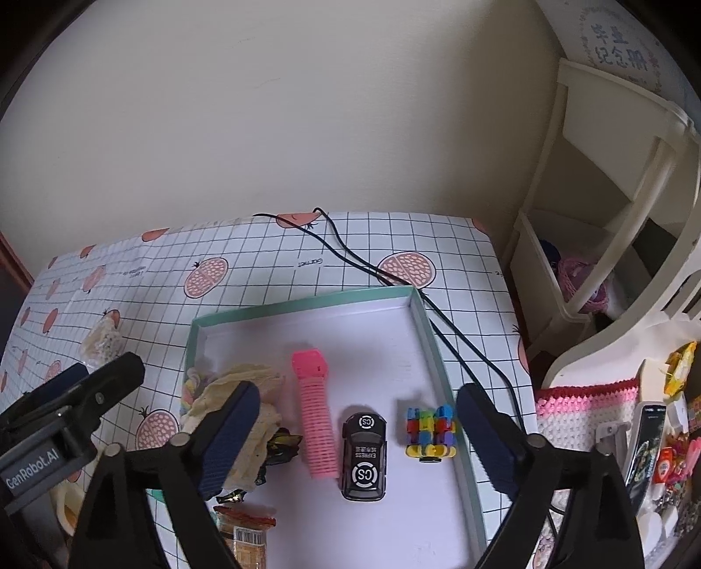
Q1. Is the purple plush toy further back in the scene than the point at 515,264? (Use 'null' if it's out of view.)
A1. null

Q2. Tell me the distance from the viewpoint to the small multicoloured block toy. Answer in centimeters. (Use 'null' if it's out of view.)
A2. roughly 17.3 cm

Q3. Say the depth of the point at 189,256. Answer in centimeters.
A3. roughly 34.2 cm

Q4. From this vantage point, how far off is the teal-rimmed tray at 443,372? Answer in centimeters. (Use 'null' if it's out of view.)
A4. roughly 20.8 cm

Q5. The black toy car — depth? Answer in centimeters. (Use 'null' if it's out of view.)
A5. roughly 17.2 cm

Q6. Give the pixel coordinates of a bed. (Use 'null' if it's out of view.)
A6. null

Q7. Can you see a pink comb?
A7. yes

